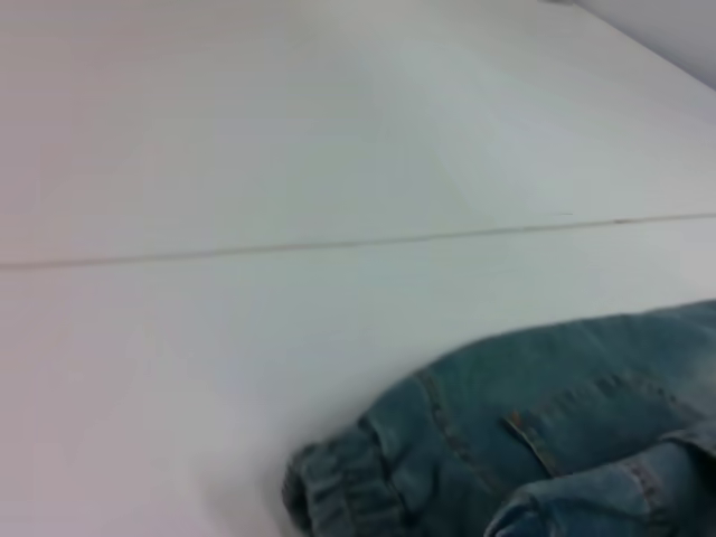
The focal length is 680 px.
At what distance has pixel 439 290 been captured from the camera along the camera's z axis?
1.436ft

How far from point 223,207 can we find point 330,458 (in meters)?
0.208

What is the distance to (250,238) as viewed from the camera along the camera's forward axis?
426 mm

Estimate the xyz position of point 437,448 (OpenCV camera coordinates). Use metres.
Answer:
(0.041, 0.083, 0.324)

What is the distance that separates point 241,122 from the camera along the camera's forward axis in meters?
0.541

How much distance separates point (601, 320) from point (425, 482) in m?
0.193

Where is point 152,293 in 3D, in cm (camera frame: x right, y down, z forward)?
(-10.6, 1.1, 36.7)

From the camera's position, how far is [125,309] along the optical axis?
0.353m

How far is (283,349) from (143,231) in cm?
11.7

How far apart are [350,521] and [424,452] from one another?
0.055 meters

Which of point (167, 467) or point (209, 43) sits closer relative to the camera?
point (167, 467)

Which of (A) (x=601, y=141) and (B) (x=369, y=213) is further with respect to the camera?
(A) (x=601, y=141)

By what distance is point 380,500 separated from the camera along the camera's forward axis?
293 mm

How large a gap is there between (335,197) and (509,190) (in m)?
0.168

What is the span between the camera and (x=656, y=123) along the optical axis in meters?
0.812

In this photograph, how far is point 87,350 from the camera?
326 millimetres

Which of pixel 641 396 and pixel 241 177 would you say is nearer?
pixel 641 396

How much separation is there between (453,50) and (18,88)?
50.6 cm

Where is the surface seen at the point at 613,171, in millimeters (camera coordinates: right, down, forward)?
(255, -98, 666)

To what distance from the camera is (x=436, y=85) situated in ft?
2.356

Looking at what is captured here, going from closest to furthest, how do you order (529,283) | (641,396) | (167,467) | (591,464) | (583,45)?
1. (167,467)
2. (591,464)
3. (641,396)
4. (529,283)
5. (583,45)

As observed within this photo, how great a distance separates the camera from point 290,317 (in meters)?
0.383

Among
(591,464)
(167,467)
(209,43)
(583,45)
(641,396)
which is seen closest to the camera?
(167,467)
